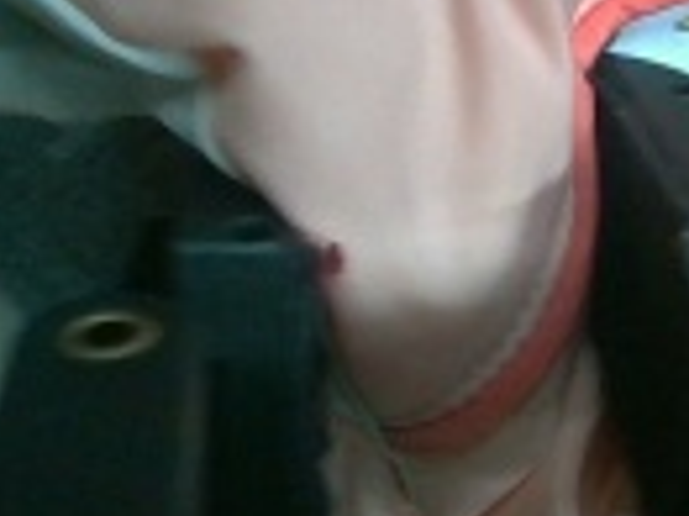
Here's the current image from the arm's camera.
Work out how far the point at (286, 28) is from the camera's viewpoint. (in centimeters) It's 7.3 centimeters away.
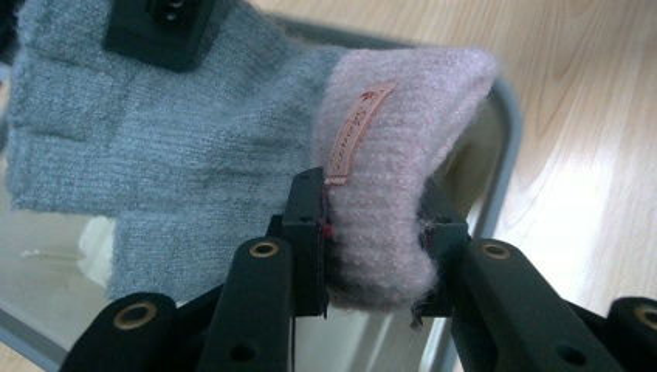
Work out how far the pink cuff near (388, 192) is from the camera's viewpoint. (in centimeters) It's 8.4 centimeters away.
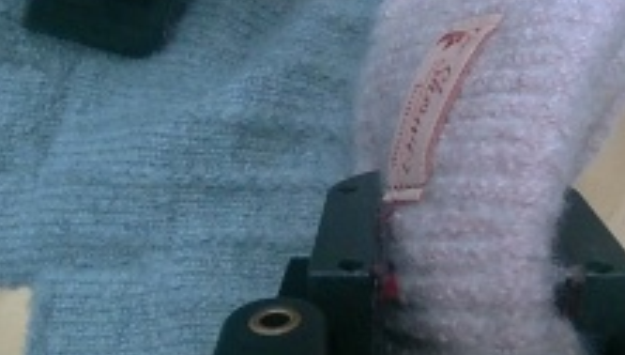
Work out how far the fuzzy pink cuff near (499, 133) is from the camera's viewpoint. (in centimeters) It's 8.8 centimeters away.
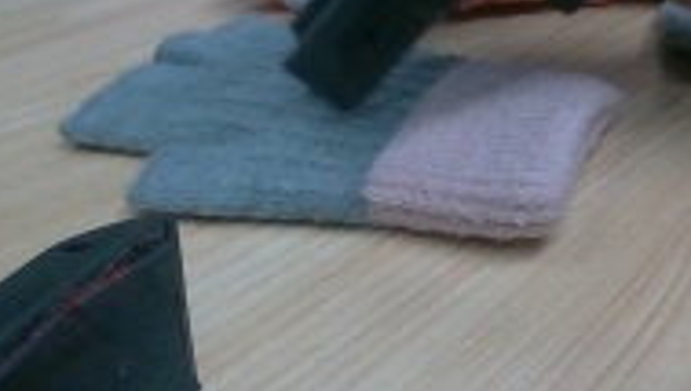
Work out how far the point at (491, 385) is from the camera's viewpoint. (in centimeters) It's 16.6 centimeters away.
